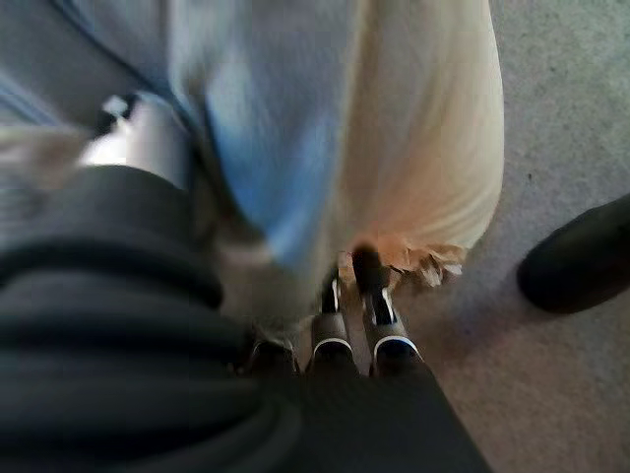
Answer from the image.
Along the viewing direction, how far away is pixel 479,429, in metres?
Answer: About 0.298 metres.
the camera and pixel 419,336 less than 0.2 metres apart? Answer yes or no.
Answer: No.
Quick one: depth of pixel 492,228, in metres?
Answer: About 0.298 metres.
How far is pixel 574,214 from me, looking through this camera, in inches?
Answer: About 10.8 inches.
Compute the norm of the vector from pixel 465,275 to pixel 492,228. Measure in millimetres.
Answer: About 52 millimetres.
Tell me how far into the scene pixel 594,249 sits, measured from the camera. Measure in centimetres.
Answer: About 23.7 centimetres.
